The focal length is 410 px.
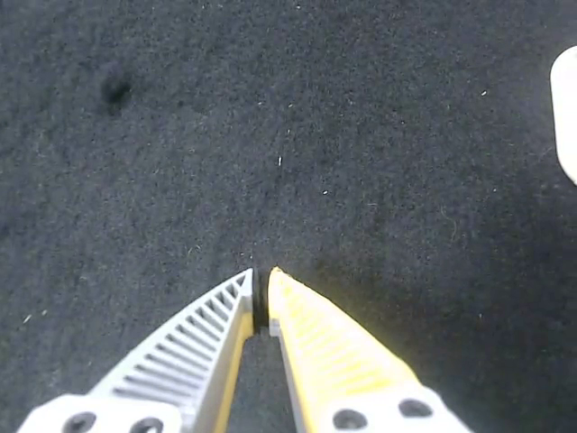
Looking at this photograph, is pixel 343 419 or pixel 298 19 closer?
pixel 343 419

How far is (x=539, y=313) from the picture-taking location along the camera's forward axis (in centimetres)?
17.1

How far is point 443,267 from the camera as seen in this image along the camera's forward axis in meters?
0.175

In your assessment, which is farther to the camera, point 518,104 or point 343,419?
point 518,104

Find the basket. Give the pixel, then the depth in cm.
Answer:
(567, 112), 18.4 cm

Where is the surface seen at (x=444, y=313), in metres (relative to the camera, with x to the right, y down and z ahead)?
(0.066, 0.040, 0.172)

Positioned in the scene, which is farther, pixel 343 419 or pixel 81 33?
pixel 81 33

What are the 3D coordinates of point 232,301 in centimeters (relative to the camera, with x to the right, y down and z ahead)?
(-1.7, 2.5, 12.2)

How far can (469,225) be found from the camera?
179 mm

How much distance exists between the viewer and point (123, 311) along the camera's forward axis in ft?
0.571

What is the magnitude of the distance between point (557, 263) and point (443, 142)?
7.1cm

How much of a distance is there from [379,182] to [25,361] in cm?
16.9

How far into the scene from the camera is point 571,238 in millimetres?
176

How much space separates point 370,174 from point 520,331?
0.090 meters

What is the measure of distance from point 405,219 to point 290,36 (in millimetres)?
105

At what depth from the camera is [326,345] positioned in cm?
10.2

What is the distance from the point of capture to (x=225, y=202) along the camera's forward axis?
18.3 centimetres

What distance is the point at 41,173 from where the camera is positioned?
0.616 feet
